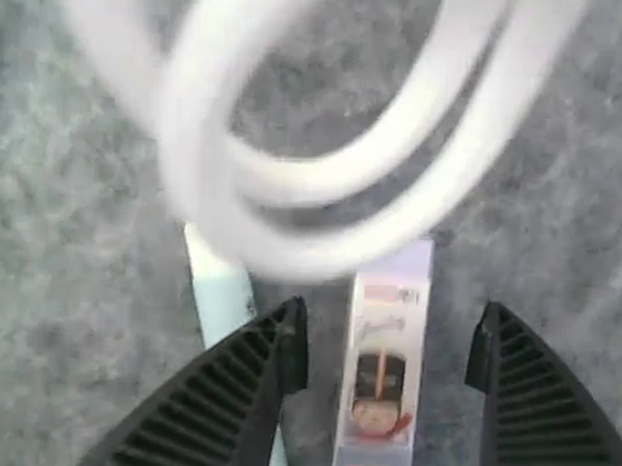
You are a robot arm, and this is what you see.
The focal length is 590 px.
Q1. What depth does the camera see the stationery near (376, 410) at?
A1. ~0.119 m

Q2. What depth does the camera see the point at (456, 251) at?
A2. ~0.130 m

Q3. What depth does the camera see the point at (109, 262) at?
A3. ~0.135 m

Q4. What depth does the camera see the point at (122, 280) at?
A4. ~0.134 m

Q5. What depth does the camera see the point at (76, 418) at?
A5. ~0.136 m

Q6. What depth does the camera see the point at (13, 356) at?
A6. ~0.136 m

